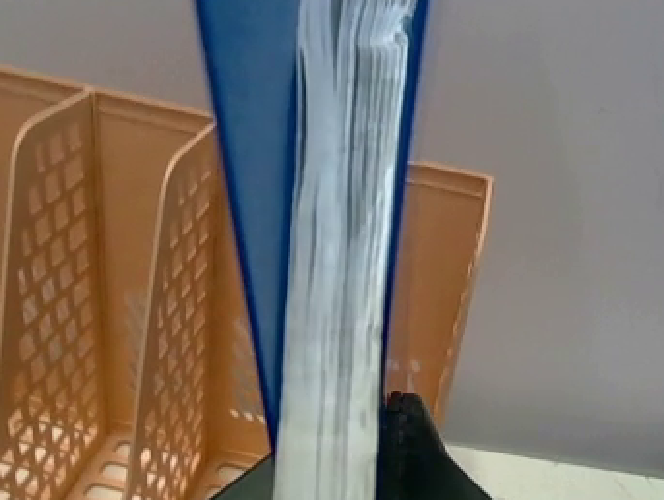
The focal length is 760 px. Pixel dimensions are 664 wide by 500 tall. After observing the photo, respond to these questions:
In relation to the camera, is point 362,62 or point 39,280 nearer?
point 362,62

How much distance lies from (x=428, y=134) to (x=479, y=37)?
7.5 cm

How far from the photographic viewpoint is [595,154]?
551mm

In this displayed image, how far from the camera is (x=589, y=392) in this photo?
25.37 inches

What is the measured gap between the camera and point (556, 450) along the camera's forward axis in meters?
0.67

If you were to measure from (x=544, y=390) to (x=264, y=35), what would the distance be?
615 millimetres

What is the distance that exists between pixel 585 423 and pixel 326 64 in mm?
644

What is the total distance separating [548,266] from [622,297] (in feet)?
0.23

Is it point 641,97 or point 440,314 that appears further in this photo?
point 641,97

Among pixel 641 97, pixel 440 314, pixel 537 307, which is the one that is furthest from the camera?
pixel 537 307

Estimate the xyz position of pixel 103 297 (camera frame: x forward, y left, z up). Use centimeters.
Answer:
(51.9, 15.1, -3.3)

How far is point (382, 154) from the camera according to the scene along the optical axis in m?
0.08

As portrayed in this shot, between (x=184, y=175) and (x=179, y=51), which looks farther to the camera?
(x=179, y=51)

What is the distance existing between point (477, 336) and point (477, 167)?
148mm

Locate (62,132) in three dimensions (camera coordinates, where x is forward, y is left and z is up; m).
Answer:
(0.440, 0.147, 0.063)

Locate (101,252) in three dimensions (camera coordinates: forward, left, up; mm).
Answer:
(505, 147, -3)

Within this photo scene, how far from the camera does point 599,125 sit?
1.778 feet

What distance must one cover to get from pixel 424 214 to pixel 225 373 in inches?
7.26

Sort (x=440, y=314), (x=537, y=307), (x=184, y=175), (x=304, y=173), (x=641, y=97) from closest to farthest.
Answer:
(x=304, y=173) → (x=184, y=175) → (x=440, y=314) → (x=641, y=97) → (x=537, y=307)

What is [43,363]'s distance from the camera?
18.42 inches

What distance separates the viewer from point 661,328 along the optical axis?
0.61 meters

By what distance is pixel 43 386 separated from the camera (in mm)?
469

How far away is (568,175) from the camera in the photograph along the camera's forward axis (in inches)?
22.08
